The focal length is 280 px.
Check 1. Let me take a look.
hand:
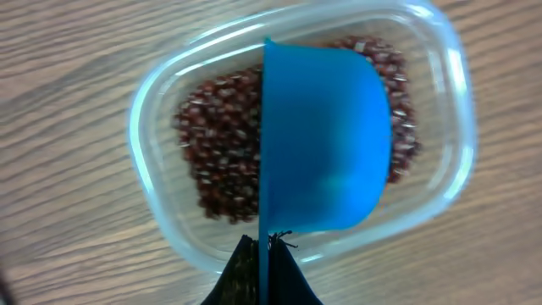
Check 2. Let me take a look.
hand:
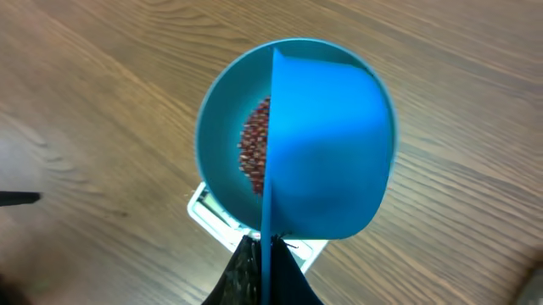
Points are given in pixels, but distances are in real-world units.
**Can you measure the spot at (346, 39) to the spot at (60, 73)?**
~429 millimeters

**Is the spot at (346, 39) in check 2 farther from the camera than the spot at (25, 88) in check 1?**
yes

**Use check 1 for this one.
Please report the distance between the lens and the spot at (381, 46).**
~149 millimeters

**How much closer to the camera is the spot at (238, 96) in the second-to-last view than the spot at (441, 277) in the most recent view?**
119 millimeters

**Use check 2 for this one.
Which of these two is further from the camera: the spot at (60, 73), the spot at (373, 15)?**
the spot at (60, 73)

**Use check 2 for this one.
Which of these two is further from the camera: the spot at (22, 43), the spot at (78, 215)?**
the spot at (22, 43)

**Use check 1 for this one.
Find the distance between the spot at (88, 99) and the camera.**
~183 millimeters

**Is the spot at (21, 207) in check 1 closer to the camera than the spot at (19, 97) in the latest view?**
yes

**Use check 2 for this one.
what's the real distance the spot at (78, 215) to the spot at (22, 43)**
~313 millimeters

